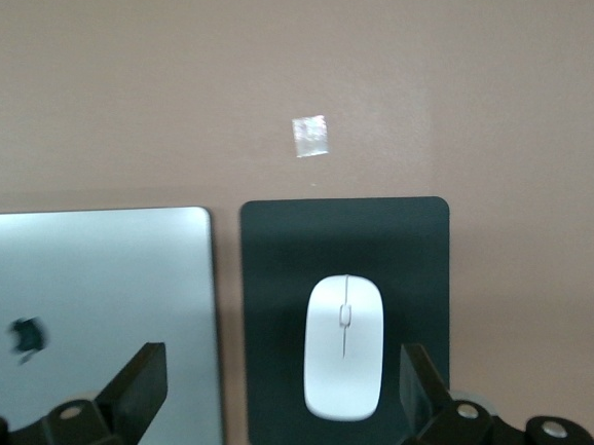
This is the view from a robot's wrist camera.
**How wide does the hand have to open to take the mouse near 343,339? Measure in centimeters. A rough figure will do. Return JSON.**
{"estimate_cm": 6}

